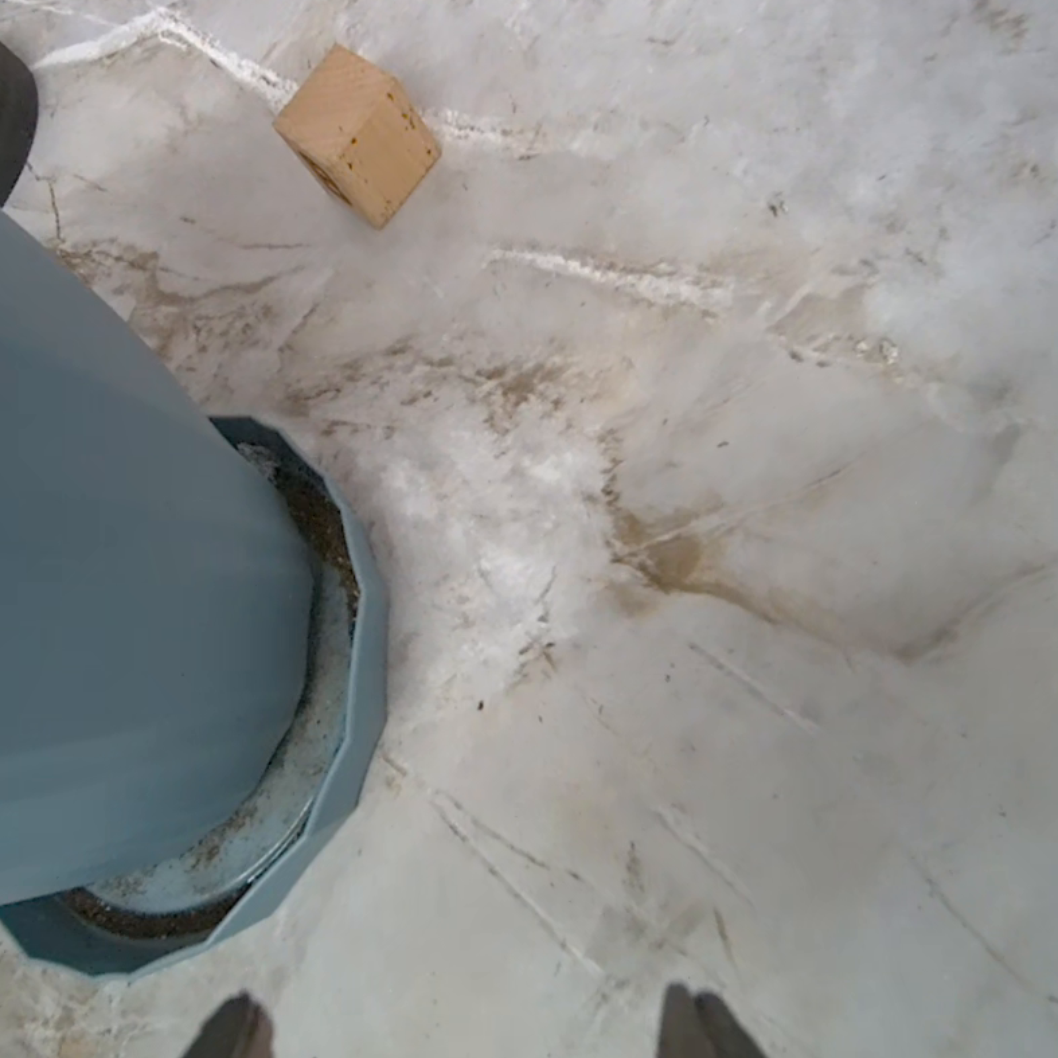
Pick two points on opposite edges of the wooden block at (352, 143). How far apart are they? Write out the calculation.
Actual size ≈ 3.2 cm
Edges: (321, 180), (400, 87)
Apparent size = √((400 − 321)² + (180 − 87)²) = 122 px
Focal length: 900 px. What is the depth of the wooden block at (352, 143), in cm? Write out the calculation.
Depth = focal length × actual size ÷ apparent size = 900 × 3.2 ÷ 122 = 23.6 cm
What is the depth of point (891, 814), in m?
0.171
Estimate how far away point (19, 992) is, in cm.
23.7
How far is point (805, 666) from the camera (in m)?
0.186
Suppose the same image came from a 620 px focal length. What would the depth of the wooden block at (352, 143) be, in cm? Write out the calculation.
Depth = focal length × actual size ÷ apparent size = 620 × 3.2 ÷ 122 = 16.3 cm
